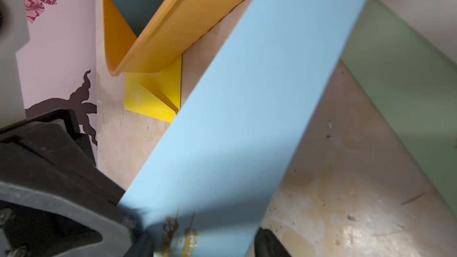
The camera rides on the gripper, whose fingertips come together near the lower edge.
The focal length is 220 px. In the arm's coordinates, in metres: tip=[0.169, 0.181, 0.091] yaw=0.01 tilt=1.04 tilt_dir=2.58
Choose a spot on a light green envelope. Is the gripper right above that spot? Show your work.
Light green envelope: at (423, 92)
Where the gripper would land: (206, 242)
Error right in the image ~ 0.056 m
Error up in the image ~ 0.061 m
Image right, in the arm's axes = (cos(yaw), sin(yaw)) = (cos(0.01), sin(0.01)) = (1.000, 0.010)
Image up, in the arm's axes = (-sin(yaw), cos(yaw)) = (-0.010, 1.000)
Move = error right * image right + error up * image up = 0.056 * (1.000, 0.010) + 0.061 * (-0.010, 1.000) = (0.055, 0.062) m
Target = tip + move = (0.169, 0.181) + (0.055, 0.062) = (0.224, 0.243) m
Length of the move = sqrt(0.055**2 + 0.062**2) = 0.083 m
Lined up (within 0.02 m)? 0.083 >= 0.02, so no
